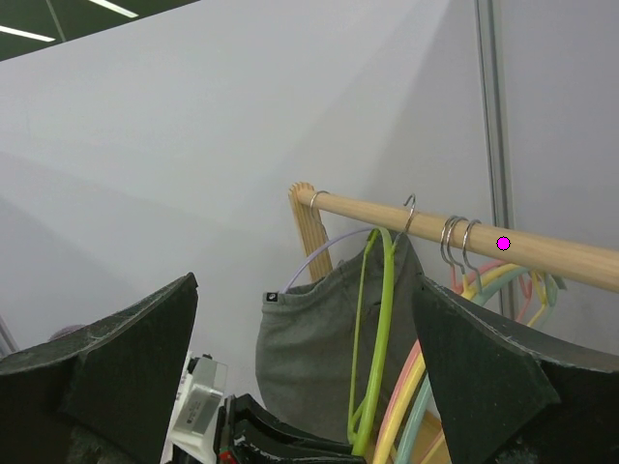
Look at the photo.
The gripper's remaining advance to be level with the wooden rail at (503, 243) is 0.111 m.
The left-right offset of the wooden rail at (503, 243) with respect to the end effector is 0.163 m to the right.
